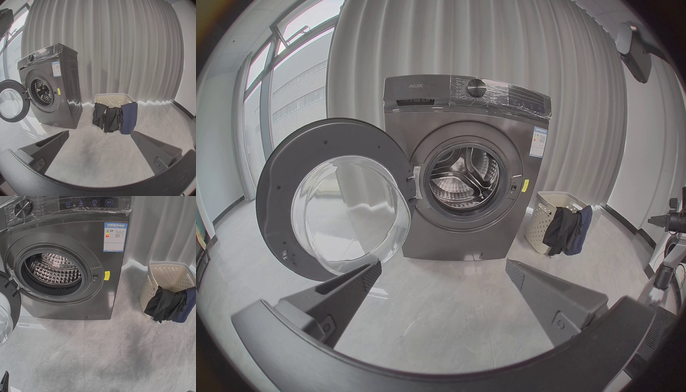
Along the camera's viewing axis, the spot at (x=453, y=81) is 32.8 cm out.
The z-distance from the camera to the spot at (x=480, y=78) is 31.9 cm.
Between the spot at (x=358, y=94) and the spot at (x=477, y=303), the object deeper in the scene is the spot at (x=358, y=94).
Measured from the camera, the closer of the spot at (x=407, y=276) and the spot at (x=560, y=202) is the spot at (x=407, y=276).
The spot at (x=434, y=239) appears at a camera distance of 61.9 cm.
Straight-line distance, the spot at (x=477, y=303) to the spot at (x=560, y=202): 93.6 cm.
